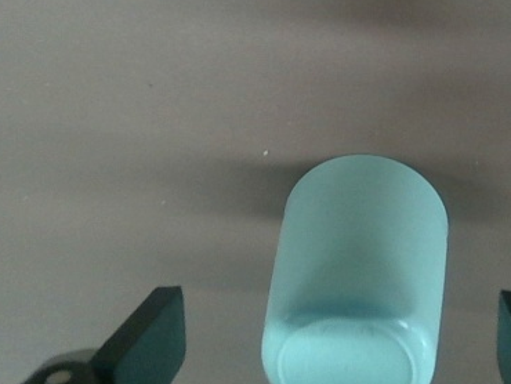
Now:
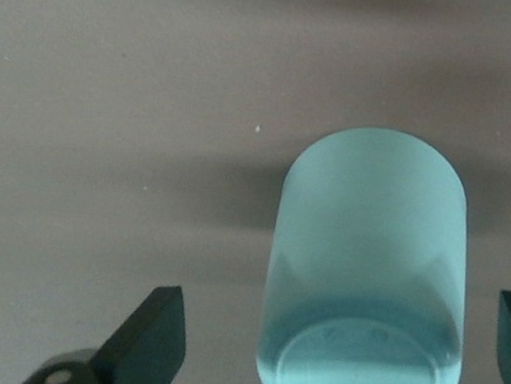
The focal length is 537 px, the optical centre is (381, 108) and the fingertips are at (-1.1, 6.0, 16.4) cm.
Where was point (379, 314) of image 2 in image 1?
[366, 315]
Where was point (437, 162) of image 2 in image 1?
[423, 185]
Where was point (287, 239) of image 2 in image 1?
[290, 250]
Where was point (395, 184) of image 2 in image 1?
[385, 206]
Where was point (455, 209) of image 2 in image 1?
[437, 227]
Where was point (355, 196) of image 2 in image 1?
[350, 216]
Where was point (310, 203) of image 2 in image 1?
[309, 222]
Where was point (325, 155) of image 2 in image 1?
[324, 179]
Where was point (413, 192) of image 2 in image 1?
[401, 213]
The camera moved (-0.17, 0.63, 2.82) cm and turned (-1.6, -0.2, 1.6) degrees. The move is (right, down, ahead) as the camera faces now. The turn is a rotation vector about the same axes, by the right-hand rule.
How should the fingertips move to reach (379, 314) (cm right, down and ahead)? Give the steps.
Match in image 1: (366, 315)
Lens distortion: small
Corrected for the turn = (366, 315) rotated by (1.6, 0.2, -1.6) degrees = (374, 298)
Shift in y = 298 − 314 = -16 px
Pixels from centre = 298 − 108 = 190 px
Depth = (focal length × move down − pixels from centre × move ahead) / shift = (537 × 0.63 − 190 × 2.82) / (-16) = (338.31 − 535.8) / (-16) = -197.49 / (-16) = 12.3 cm
Right of the camera = (x − centre x) × depth / focal length = (379 − 381) × 12.3 / 537 = 0.0 cm
Down from the camera = (y − centre y) × depth / focal length = (314 − 108) × 12.3 / 537 = 4.7 cm
Offset = (right, down, depth) − fingertips = (0.0, 4.7, 12.3) − (-1.1, 6.0, 16.4) = (1.1, -1.3, -4.1) cm
Between the fingers? maybe
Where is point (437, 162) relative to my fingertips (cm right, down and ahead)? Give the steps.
Match in image 1: (423, 185)
Lens distortion: small, but the parallax is too slight for a reliable depth
Depth ≈ 20.4 cm
Right of the camera = (x − centre x) × depth / focal length = (437 − 381) × 20.4 / 537 = 2.1 cm
Down from the camera = (y − centre y) × depth / focal length = (162 − 108) × 20.4 / 537 = 2.1 cm
Offset = (right, down, depth) − fingertips = (2.1, 2.1, 20.4) − (-1.1, 6.0, 16.4) = (3.2, -3.9, 4.0) cm
Between the fingers? no
